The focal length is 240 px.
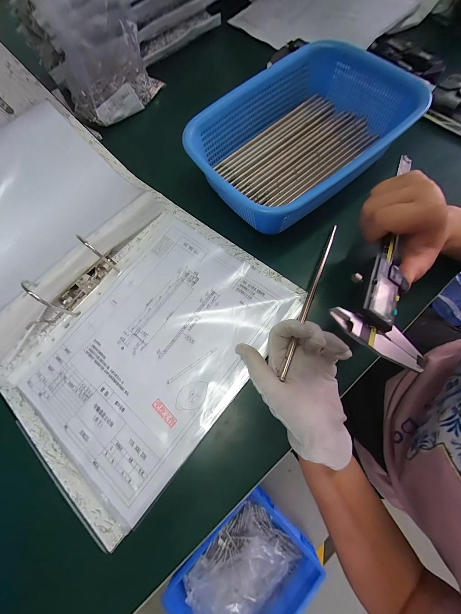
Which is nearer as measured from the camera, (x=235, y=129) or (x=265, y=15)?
(x=235, y=129)

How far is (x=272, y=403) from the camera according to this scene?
0.21 m

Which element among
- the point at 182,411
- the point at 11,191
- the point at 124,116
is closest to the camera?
the point at 182,411

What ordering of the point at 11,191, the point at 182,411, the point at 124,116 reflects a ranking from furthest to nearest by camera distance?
1. the point at 124,116
2. the point at 11,191
3. the point at 182,411

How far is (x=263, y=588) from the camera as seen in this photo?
27.78 inches

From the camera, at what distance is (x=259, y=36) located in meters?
0.48

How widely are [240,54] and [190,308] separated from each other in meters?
0.55

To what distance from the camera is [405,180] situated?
21.5 centimetres

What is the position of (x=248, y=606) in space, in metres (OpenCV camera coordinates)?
(0.052, 0.877, 0.693)

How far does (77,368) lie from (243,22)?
2.296 ft

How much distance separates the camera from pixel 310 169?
1.155ft

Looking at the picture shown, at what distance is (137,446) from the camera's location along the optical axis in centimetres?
26.1

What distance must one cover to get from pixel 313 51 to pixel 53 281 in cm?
48.0

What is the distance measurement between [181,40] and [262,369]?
2.095 ft

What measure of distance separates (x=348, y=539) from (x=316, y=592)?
70.6cm

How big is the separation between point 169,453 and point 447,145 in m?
0.55

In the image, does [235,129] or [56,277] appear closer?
[56,277]

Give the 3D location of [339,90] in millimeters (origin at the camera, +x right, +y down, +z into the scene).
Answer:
(163, -325, 355)

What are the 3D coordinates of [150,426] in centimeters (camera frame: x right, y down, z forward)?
(-9.0, 13.5, 26.7)

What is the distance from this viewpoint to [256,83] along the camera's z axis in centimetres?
33.8

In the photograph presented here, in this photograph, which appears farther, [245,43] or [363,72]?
[245,43]

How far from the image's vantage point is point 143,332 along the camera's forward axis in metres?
0.30

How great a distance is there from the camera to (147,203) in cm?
34.1
